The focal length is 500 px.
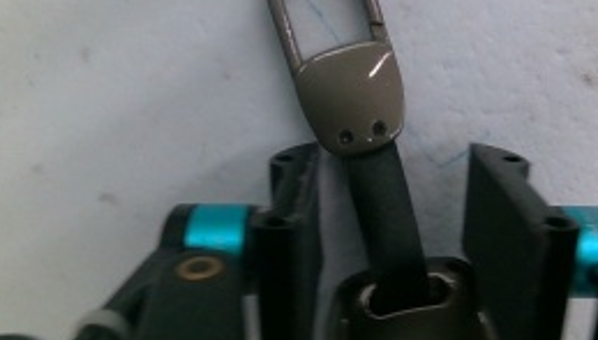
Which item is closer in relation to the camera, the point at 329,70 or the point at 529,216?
the point at 529,216

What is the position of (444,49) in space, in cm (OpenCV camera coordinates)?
(3.1, -2.6, 10.4)

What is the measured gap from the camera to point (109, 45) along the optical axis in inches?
4.34

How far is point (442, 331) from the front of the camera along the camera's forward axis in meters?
0.091

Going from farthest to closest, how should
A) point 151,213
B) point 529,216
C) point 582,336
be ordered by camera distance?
1. point 151,213
2. point 582,336
3. point 529,216

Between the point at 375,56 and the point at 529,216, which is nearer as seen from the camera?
the point at 529,216

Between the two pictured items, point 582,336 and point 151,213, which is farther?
point 151,213

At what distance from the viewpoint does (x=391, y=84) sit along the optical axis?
97 mm

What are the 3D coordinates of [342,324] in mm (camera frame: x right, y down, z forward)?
(9, 30, 96)

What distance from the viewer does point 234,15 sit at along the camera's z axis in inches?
4.21

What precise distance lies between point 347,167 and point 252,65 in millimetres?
30

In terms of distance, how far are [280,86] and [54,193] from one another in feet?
0.181

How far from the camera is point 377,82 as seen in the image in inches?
3.80

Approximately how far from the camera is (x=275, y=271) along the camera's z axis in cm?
7.3

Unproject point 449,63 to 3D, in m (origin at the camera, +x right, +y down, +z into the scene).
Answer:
(0.032, -0.023, 0.104)

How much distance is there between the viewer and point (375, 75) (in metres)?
0.096

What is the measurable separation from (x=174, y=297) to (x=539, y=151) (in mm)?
81

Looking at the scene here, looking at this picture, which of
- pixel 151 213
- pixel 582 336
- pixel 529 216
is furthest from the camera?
pixel 151 213

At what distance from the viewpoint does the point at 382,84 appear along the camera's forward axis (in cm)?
9.7

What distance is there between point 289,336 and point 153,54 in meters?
0.067

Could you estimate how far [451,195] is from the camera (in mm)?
107

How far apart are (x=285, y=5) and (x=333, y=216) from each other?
4.5 centimetres

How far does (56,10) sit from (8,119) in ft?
0.085
